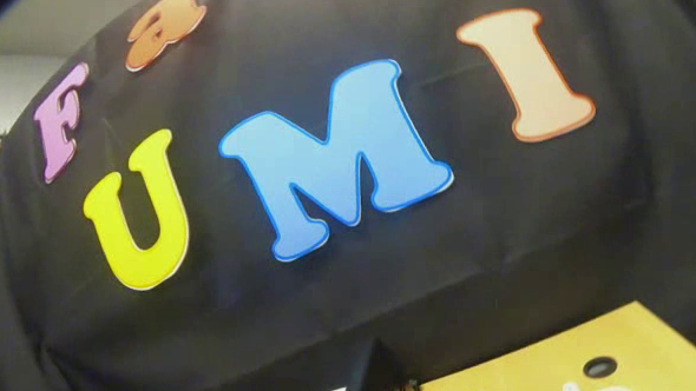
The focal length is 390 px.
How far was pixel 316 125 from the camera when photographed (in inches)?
26.23

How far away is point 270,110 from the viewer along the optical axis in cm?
68.2

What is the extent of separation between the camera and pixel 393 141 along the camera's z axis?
0.641 metres

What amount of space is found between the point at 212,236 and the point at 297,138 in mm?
260

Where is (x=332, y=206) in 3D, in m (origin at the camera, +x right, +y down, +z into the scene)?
(-0.028, 0.021, 0.661)

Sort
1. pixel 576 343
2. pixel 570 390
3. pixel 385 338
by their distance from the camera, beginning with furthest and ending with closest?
pixel 385 338 > pixel 576 343 > pixel 570 390

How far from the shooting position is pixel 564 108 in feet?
1.892

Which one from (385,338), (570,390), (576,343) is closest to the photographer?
(570,390)

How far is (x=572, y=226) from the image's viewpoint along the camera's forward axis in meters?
0.570

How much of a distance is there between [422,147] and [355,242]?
0.217 metres

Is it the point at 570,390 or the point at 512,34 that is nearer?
the point at 570,390

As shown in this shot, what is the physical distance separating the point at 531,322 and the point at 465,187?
0.306 meters

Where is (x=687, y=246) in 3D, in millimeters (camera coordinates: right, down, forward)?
(617, 65, 486)

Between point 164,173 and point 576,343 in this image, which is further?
point 164,173

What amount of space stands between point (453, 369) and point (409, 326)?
0.132m

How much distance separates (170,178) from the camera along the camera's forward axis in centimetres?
70.9

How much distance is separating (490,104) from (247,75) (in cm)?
45.3

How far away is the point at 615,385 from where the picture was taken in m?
0.362

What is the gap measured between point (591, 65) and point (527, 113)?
179 mm

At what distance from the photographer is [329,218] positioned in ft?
2.175

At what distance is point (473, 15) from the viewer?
612 mm

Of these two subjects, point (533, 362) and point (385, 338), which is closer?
point (533, 362)

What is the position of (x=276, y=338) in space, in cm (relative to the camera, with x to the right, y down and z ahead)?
(-15.2, 30.4, 68.4)
